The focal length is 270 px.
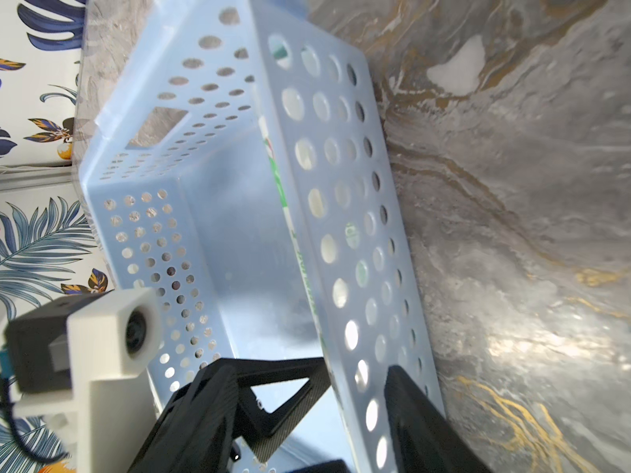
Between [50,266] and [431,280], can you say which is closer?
[431,280]

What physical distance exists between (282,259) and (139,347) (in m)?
0.107

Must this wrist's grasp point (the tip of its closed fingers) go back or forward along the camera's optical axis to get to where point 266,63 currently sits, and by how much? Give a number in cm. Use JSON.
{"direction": "back", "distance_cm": 1.8}

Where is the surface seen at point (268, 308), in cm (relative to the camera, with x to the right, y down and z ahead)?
(-4.3, 6.1, 24.0)

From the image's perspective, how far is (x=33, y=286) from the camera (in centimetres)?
64.3

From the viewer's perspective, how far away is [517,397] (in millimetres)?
130

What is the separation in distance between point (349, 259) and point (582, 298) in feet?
0.305

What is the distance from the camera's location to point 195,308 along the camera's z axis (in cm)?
28.7

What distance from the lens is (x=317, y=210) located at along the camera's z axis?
9.0 centimetres

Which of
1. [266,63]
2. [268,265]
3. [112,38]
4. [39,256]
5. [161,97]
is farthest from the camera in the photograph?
[39,256]

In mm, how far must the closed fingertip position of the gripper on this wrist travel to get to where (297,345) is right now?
138

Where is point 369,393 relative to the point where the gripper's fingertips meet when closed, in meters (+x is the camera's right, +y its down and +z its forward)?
(0.020, 0.006, 0.004)

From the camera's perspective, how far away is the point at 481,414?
14.4 centimetres

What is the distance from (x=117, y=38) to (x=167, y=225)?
21.2cm

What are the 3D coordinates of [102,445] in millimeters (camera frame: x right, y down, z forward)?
(-92, 84, 114)

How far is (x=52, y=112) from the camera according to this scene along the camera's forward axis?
1.722 ft

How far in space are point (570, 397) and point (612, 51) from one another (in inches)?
4.93

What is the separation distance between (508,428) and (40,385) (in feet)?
0.748

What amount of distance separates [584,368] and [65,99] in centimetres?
77.7

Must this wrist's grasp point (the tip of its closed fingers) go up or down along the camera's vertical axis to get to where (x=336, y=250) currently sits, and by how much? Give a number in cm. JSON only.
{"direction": "up", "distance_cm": 4.4}

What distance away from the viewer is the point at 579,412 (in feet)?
0.381

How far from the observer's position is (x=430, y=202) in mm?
130

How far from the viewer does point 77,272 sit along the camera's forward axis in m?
0.700

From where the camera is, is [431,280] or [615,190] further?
[431,280]

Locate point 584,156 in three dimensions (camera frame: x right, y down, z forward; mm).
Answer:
(95, -26, 94)

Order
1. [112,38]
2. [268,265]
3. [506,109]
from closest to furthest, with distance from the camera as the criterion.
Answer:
[506,109] → [268,265] → [112,38]

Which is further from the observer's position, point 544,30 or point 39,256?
point 39,256
